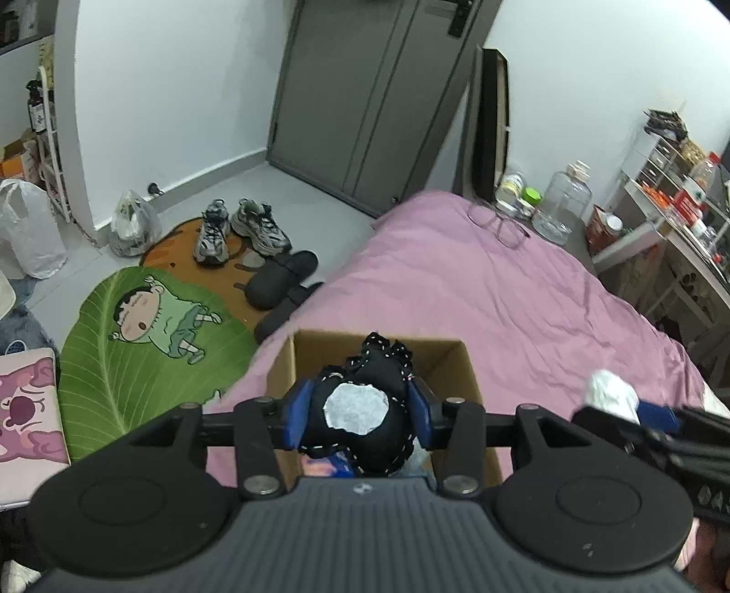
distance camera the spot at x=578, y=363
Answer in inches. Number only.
17.9
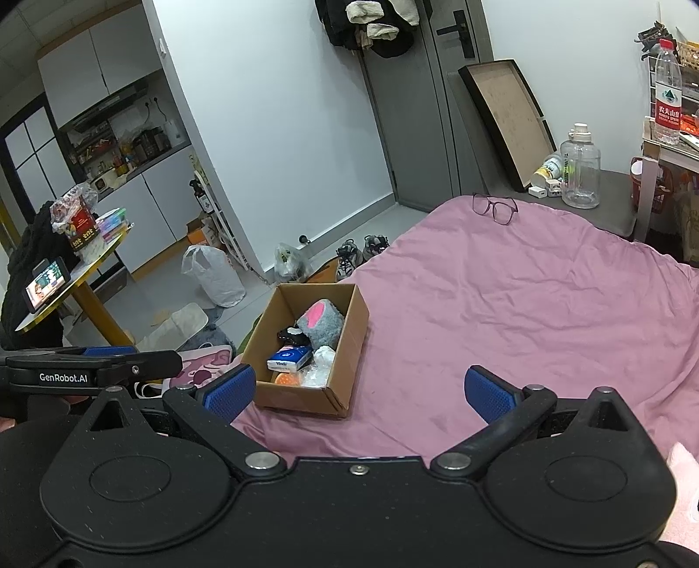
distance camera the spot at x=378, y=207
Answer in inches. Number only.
75.3
